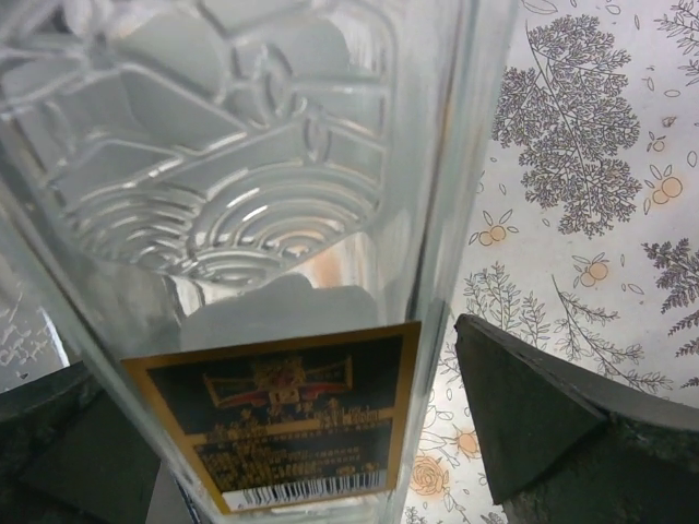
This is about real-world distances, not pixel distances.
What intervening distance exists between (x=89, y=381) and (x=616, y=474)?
0.309 feet

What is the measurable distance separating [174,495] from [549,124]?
388mm

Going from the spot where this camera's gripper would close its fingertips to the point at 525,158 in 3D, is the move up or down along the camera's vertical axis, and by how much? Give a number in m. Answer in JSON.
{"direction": "up", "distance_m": 0.084}

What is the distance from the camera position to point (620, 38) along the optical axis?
0.283m

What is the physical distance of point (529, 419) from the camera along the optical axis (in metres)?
0.099

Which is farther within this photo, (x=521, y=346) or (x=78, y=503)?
(x=521, y=346)

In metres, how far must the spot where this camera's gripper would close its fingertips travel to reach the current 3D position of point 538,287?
0.194

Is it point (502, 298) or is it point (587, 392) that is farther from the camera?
point (502, 298)

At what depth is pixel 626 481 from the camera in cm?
6.8

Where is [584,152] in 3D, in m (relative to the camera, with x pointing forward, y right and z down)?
(0.289, 0.140, -0.065)

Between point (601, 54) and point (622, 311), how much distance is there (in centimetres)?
15.2

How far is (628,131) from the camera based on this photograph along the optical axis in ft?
0.926

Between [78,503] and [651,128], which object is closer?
[78,503]

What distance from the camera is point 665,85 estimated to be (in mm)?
277

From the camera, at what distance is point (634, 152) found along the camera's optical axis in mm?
281

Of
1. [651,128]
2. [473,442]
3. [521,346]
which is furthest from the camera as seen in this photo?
[473,442]

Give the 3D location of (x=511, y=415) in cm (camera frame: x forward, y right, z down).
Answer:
(10.8, 3.6, 3.5)

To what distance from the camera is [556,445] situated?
87 millimetres

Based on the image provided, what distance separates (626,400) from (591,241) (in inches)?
9.05

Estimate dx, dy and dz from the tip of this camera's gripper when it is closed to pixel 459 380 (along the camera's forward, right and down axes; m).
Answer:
(0.163, 0.080, 0.057)

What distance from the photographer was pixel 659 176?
0.278 m

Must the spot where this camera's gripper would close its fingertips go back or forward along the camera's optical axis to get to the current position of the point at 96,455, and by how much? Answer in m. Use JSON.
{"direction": "back", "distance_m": 0.061}

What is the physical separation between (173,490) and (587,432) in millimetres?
380

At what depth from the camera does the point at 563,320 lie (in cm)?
29.3

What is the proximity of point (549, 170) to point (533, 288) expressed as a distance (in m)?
0.073

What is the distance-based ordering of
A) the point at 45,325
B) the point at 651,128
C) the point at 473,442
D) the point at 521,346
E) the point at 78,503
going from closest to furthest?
the point at 78,503, the point at 521,346, the point at 651,128, the point at 473,442, the point at 45,325

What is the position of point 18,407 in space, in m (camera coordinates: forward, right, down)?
(0.074, -0.055, 0.024)
